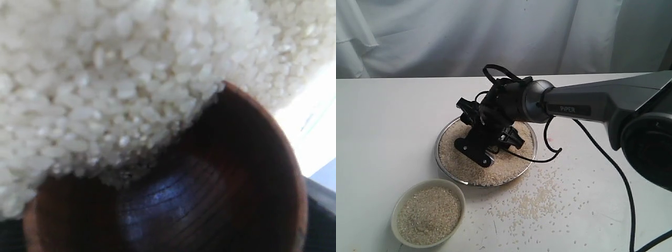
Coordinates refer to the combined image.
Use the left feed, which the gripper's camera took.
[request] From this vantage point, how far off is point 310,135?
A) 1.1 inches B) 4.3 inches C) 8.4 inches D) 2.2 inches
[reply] C
